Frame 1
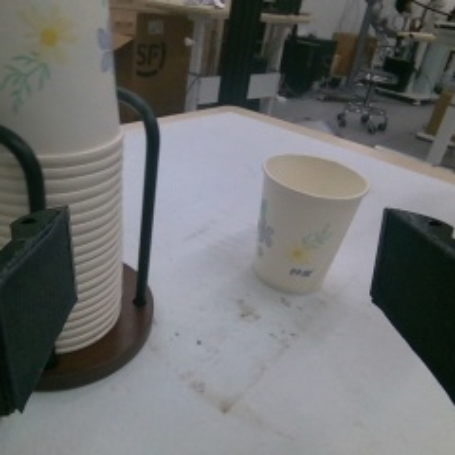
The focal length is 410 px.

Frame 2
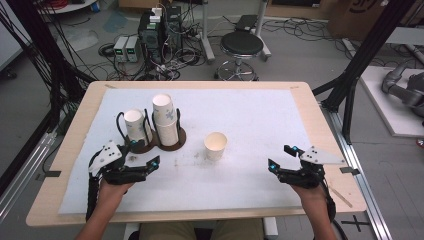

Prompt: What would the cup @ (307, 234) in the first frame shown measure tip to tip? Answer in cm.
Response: Around 9.8 centimeters

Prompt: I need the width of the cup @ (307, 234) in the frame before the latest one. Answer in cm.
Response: Around 5.8 centimeters

